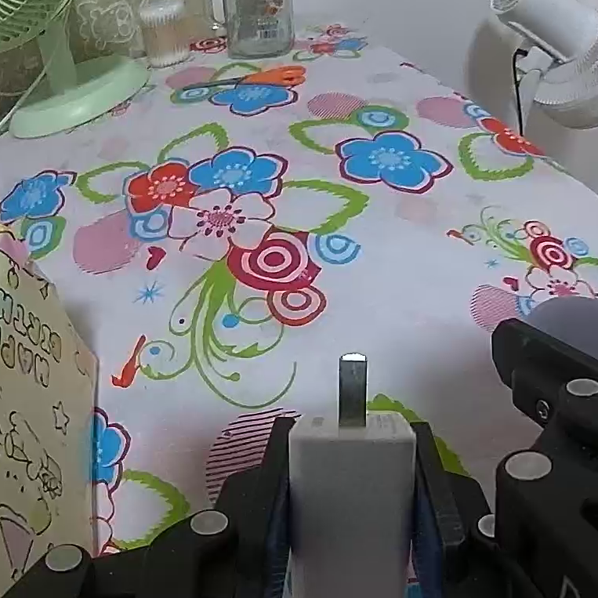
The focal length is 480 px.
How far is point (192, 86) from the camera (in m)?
0.45
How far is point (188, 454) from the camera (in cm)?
19.4
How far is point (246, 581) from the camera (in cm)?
6.5
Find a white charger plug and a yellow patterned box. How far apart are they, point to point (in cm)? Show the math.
White charger plug: at (351, 465), depth ≈ 8.8 cm
Yellow patterned box: at (12, 465), depth ≈ 11.7 cm
Difference in the image plane ≈ 10.6 cm
Depth difference = 11.7 − 8.8 = 2.9 cm
Straight-line distance = √(difference in the image plane² + depth difference²) = √(10.6² + 2.9²) = 11.0 cm
